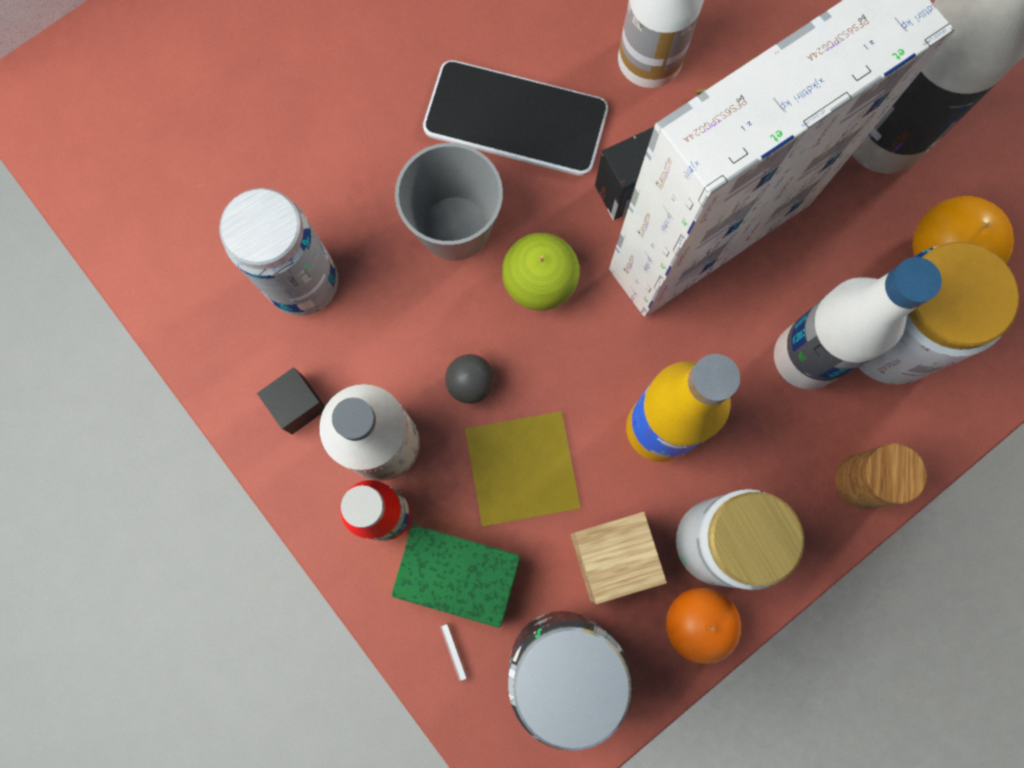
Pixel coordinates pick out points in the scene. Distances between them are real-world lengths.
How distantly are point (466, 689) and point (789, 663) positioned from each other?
87.1 centimetres

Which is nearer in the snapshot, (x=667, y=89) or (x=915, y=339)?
(x=915, y=339)

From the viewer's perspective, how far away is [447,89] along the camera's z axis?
34.08 inches

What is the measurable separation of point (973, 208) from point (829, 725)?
0.972 meters

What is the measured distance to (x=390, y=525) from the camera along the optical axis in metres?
0.710

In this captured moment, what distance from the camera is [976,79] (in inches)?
27.12

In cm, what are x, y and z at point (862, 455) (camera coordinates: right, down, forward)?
(28.6, 5.8, 76.0)

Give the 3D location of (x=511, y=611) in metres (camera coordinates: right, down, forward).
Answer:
(0.000, 0.192, 0.787)

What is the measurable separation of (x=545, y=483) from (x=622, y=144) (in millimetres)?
294

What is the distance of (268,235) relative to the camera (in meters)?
0.695

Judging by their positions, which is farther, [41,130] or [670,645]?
[41,130]

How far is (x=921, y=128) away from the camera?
2.523ft

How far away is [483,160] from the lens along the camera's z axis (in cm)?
77.6

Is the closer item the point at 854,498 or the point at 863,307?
the point at 863,307

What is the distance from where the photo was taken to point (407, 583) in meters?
0.756

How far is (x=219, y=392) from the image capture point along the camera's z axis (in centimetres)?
82.2

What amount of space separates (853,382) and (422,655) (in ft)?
1.449
